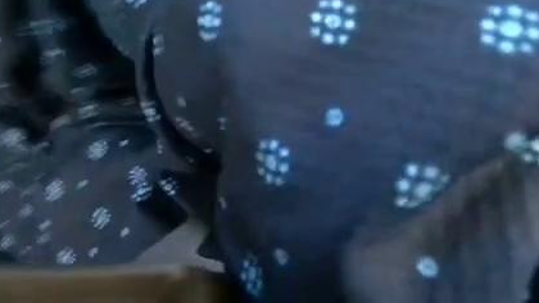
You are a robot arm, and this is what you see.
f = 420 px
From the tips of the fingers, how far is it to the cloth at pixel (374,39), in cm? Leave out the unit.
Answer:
5.9
